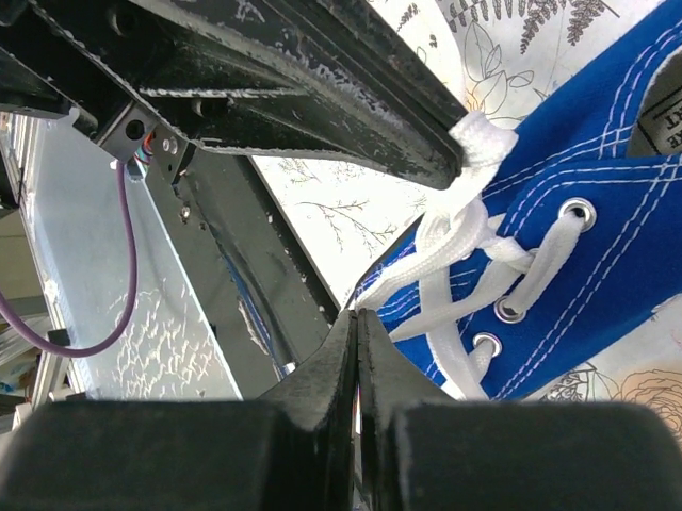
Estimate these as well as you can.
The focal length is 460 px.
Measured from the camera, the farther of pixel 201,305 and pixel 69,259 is pixel 69,259.
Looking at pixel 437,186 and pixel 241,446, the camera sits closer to pixel 241,446.
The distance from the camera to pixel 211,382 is 387 millimeters.
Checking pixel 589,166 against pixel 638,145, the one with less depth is pixel 589,166.
